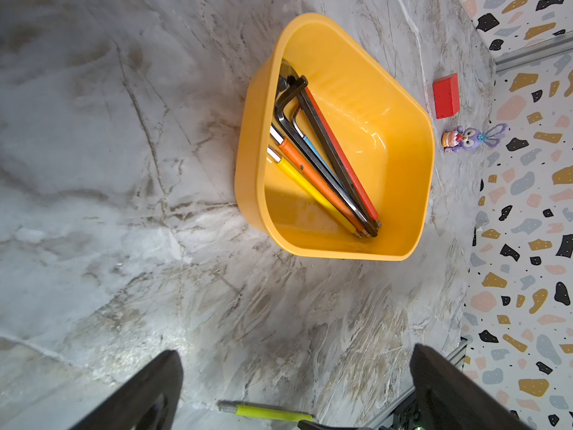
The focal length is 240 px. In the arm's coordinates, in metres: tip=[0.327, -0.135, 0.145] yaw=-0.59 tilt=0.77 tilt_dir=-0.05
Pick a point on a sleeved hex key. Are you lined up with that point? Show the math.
Sleeved hex key: pixel (269, 411)
Spot straight below the gripper: (193, 277)
Gap right in the image ≈ 0.071 m
Gap up in the image ≈ -0.151 m
Image right, in the arm's axes = (cos(yaw), sin(yaw)) = (cos(-0.59), sin(-0.59)) = (0.831, -0.556)
Image up, in the arm's axes = (-sin(yaw), cos(yaw)) = (0.556, 0.831)
Move = gap right * image right + gap up * image up = 0.071 * (0.831, -0.556) + (-0.151) * (0.556, 0.831) = (-0.025, -0.165) m
New position = tip + move = (0.327, -0.135) + (-0.025, -0.165) = (0.302, -0.300) m
Length of the move = sqrt((-0.025)^2 + (-0.165)^2) = 0.167 m
Lined up (within 0.02 m)? 0.167 >= 0.02, so no
